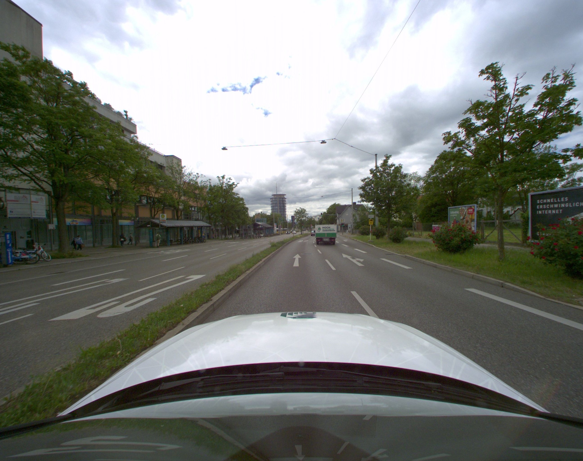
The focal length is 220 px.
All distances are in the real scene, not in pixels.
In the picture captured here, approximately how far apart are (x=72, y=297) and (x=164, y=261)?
7828mm

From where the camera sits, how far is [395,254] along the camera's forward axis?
1320cm

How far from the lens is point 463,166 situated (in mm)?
9813

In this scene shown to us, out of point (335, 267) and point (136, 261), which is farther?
point (136, 261)

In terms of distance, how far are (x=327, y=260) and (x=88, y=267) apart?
1349cm

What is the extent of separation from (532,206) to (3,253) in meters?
29.8

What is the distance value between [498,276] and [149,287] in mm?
9995

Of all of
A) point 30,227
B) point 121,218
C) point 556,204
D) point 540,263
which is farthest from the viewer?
point 121,218

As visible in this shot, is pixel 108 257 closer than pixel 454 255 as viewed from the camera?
No

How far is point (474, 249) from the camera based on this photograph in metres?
11.3

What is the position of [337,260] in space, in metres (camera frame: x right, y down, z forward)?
(2.07, 1.55, 10.89)

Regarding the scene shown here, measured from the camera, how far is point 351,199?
5528cm

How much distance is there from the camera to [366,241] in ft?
76.7

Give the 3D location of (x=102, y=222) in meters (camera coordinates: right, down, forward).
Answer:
(-26.21, -0.94, 29.59)

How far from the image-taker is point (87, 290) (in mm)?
6693

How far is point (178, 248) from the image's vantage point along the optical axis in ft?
85.6

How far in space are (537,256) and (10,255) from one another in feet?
75.5

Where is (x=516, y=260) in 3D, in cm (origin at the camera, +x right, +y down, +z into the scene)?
(794, 111, 785)

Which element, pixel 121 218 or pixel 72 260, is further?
pixel 121 218

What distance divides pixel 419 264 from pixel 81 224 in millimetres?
33286

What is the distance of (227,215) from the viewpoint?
48.5 meters

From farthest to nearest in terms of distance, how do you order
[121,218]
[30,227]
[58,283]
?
[121,218], [30,227], [58,283]

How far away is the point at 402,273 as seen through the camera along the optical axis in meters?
7.70
